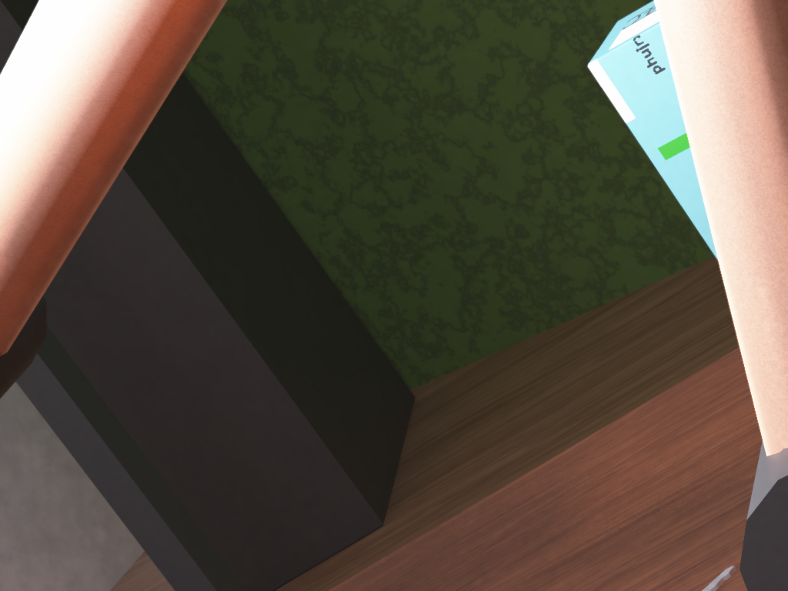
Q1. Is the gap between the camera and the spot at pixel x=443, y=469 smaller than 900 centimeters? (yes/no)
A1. Yes.

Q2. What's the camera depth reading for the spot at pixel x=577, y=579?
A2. Roughly 117 centimeters.

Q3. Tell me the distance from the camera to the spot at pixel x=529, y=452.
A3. Roughly 370 centimeters.

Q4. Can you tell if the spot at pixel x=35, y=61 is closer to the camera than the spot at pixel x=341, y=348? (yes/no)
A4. Yes.

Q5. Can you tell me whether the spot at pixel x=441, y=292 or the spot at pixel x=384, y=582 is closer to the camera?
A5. The spot at pixel x=384, y=582.

